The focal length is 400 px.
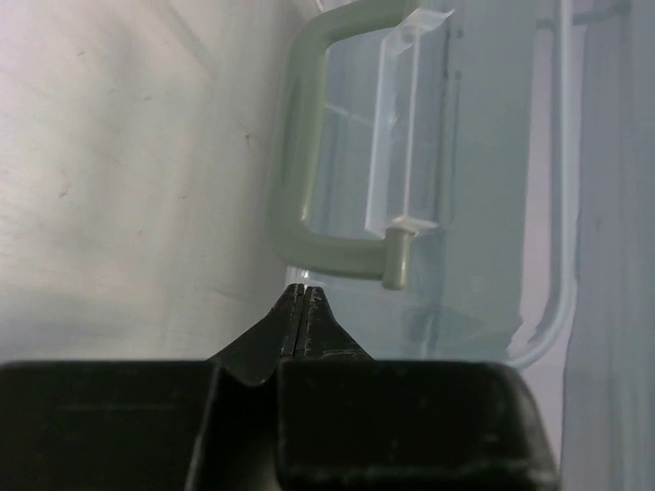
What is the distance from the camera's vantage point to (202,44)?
23.6 centimetres

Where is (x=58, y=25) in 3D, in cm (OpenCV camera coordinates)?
(-10.6, -9.1, 16.1)

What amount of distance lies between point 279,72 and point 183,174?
13.8 centimetres

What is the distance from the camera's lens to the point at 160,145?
21.1cm

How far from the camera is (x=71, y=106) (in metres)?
0.167

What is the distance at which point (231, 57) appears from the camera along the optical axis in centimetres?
26.1

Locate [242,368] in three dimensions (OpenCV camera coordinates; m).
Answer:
(-0.014, 0.022, 0.074)

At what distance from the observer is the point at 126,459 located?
1.16 inches

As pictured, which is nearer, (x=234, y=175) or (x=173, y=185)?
(x=173, y=185)

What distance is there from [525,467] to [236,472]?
0.095ft

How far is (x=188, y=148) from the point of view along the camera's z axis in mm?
231

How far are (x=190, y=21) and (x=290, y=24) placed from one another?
0.407ft

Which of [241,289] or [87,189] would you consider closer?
[87,189]

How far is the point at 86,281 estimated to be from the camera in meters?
0.178

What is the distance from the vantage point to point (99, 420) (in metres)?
0.031

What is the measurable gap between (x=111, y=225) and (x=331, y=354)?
148 millimetres

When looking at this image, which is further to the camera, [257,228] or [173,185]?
[257,228]
